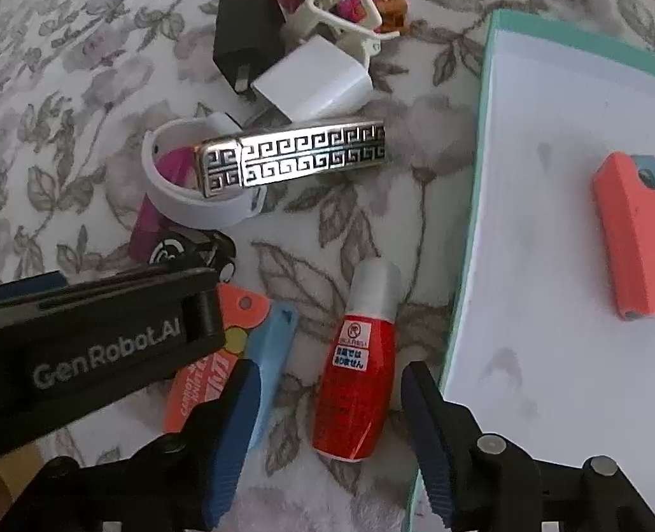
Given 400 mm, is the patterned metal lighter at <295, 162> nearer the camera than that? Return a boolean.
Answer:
True
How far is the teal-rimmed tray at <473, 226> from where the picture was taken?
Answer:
125 mm
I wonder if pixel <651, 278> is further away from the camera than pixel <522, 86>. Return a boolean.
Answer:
False
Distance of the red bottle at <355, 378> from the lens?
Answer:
131 mm
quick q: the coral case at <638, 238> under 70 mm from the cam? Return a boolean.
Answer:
False
